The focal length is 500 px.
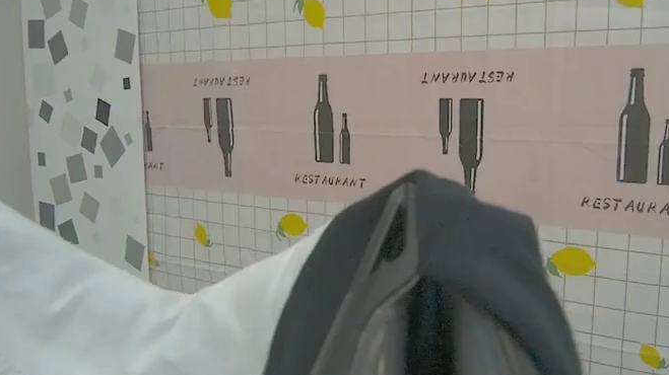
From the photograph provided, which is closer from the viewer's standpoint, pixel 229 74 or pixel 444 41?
pixel 444 41

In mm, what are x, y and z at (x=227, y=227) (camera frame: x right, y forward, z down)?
(-249, 1256, 94)

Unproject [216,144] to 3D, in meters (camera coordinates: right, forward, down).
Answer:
(-0.276, 1.244, -0.105)

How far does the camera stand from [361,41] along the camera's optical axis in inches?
38.88

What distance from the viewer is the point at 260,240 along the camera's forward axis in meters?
1.204

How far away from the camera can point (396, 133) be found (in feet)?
3.184

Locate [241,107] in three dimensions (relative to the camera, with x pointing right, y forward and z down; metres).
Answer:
(-0.211, 1.186, -0.185)

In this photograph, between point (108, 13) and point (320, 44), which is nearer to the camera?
point (320, 44)

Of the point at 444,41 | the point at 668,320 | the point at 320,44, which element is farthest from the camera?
the point at 320,44

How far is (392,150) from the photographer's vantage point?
981mm

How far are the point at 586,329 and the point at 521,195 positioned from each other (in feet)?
0.828

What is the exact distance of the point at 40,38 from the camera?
5.223 ft

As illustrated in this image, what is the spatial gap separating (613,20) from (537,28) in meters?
0.122

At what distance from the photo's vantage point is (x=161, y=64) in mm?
1314

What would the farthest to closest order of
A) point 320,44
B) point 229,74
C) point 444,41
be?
point 229,74
point 320,44
point 444,41

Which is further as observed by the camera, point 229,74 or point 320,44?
point 229,74

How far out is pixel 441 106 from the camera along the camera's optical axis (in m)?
0.911

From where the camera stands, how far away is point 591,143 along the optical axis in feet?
2.522

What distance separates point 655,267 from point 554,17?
44.1cm

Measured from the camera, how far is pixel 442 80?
2.961 feet

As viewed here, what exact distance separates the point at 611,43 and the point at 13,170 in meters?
1.920

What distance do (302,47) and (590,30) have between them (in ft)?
1.916

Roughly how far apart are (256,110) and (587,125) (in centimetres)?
71.4
